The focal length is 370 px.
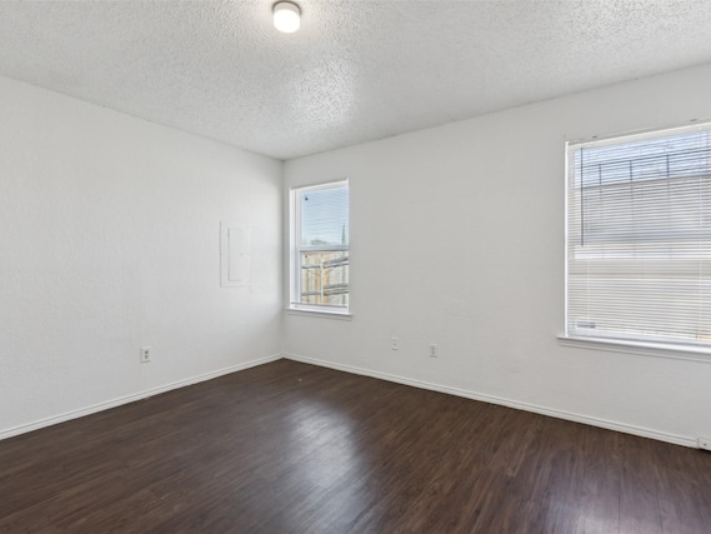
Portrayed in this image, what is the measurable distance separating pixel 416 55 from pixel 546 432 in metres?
2.84

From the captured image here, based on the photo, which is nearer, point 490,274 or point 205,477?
point 205,477

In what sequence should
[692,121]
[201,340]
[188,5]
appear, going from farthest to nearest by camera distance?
[201,340] → [692,121] → [188,5]

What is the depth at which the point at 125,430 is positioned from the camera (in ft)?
9.04

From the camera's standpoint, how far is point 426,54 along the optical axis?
2483 millimetres

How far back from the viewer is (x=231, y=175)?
4291 millimetres

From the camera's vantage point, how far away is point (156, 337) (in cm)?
356

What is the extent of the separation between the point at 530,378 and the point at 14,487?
12.0 ft

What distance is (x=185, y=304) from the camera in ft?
12.5

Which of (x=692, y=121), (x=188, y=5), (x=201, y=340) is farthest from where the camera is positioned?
(x=201, y=340)

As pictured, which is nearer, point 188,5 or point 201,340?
point 188,5

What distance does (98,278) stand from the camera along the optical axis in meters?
3.12

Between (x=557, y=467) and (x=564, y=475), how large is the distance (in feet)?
0.31

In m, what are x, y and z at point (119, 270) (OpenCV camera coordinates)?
(-2.13, 0.03, 3.27)

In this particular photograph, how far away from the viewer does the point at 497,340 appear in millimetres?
3422

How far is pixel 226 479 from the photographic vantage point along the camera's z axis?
2.17 metres

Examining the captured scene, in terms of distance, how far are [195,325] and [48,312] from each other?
1.32 meters

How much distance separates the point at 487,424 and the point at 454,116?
2.69 metres

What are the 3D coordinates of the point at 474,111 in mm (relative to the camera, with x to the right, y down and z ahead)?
(1061, -1398, 3423)

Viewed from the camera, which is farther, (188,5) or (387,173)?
(387,173)

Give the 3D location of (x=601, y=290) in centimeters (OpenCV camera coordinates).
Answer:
(192, 19, 303)

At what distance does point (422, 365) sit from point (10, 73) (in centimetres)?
416

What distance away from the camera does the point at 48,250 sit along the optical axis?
2.82 m
